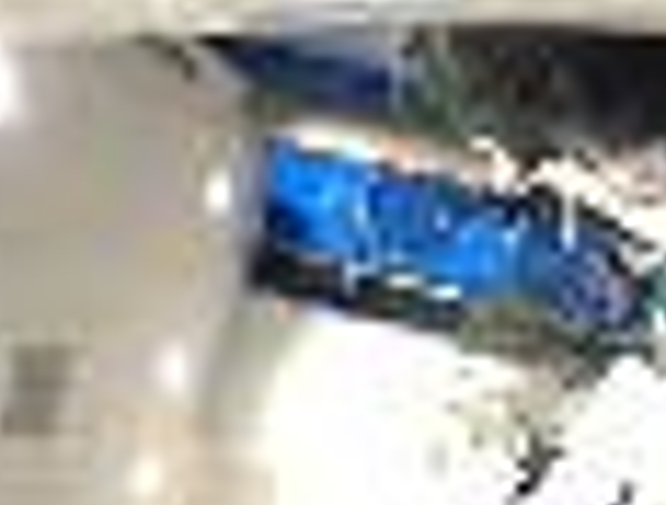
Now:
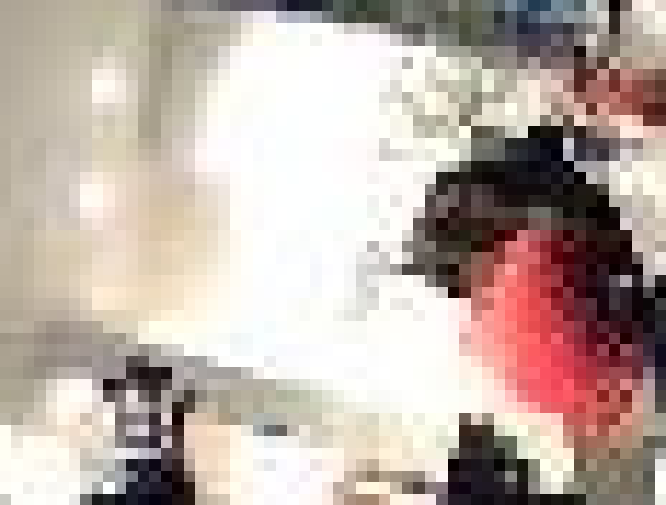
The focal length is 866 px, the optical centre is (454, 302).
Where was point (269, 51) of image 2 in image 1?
[332, 350]
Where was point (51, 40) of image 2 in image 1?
[126, 315]
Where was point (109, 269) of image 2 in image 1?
out of view
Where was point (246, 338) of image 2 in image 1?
out of view
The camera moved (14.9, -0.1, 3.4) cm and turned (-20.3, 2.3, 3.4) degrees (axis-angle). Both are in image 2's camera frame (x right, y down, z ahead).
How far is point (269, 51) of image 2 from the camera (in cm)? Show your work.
In image 1: (332, 350)
Lens distortion: too large to triangulate
Depth ~ 626.6 cm
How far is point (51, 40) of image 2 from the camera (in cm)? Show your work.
In image 1: (126, 315)
Lens distortion: too large to triangulate
Depth ~ 508.3 cm
